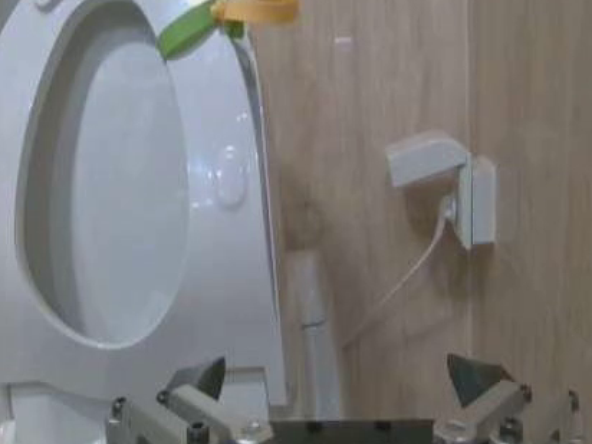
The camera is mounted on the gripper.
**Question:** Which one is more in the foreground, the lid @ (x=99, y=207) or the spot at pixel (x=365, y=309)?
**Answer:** From the camera's viewpoint, the closer of the lid @ (x=99, y=207) and the spot at pixel (x=365, y=309) is the lid @ (x=99, y=207).

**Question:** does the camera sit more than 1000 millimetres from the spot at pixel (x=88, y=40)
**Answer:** no

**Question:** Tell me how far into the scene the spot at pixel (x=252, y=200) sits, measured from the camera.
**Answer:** Looking through the camera, the spot at pixel (x=252, y=200) is about 480 millimetres away.

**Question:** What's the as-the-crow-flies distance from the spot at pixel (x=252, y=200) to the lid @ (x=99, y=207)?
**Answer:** The 3D distance between the spot at pixel (x=252, y=200) and the lid @ (x=99, y=207) comes to 231 millimetres.

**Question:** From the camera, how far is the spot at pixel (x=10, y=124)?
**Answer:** The spot at pixel (x=10, y=124) sits 563 millimetres from the camera.

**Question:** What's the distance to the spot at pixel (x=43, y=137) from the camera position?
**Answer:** Relative to the camera, the spot at pixel (x=43, y=137) sits at a depth of 576 millimetres.

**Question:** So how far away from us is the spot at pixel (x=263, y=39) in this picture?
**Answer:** The z-distance from the camera to the spot at pixel (x=263, y=39) is 836 millimetres.

